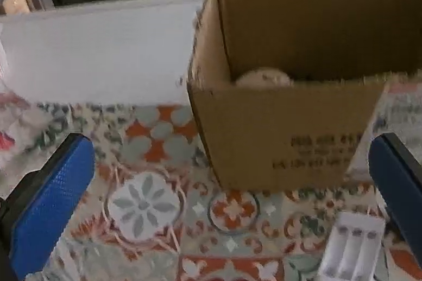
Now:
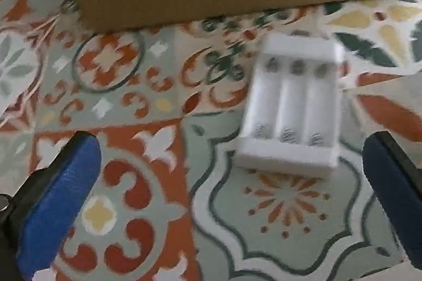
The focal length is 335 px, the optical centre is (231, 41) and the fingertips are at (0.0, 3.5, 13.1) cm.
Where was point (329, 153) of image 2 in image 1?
out of view
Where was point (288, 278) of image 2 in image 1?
out of view
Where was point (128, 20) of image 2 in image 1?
[250, 185]
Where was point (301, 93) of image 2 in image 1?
[357, 248]
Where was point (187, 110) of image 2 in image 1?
[287, 252]
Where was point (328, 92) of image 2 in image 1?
[373, 248]
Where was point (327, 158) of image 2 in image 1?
out of view
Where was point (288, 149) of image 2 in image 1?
out of view
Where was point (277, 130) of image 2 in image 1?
[339, 269]
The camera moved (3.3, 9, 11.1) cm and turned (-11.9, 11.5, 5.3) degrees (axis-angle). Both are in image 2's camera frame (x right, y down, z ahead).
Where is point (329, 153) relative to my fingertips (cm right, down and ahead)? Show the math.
In image 1: out of view, so can't triangulate
Depth ≈ 14.1 cm
Right of the camera ≈ 4.5 cm
Down from the camera ≈ 5.0 cm
Offset = (right, down, depth) - fingertips = (4.5, 5.0, 14.1) - (0.0, 3.5, 13.1) = (4.5, 1.5, 1.0) cm
Would the fingertips close on that exact spot? maybe
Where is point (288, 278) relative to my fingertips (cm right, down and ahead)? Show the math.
In image 1: out of view, so can't triangulate
Depth ≈ 11.9 cm
Right of the camera ≈ 2.5 cm
Down from the camera ≈ 10.4 cm
Offset = (right, down, depth) - fingertips = (2.5, 10.4, 11.9) - (0.0, 3.5, 13.1) = (2.5, 6.9, -1.2) cm
Would the fingertips close on that exact spot? no
